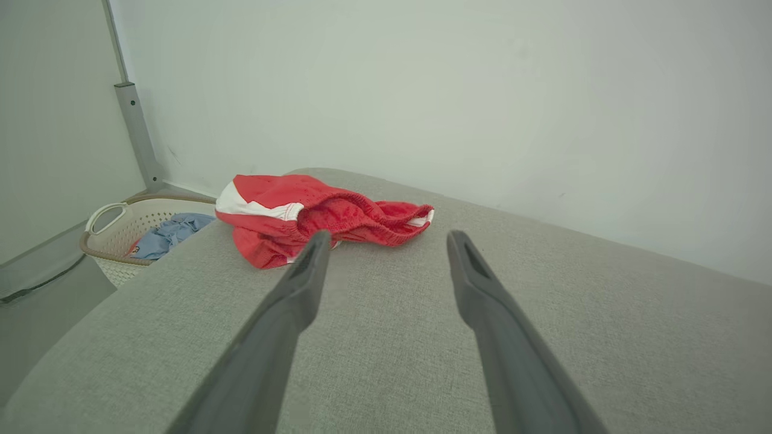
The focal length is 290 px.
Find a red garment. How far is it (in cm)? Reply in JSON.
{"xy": [277, 208], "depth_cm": 30.1}
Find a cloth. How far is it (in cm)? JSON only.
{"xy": [164, 235], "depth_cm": 66.0}
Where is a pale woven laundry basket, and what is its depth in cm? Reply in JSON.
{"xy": [148, 210], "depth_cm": 72.0}
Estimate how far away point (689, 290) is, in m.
0.366
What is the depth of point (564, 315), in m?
0.295
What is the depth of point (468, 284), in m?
0.078
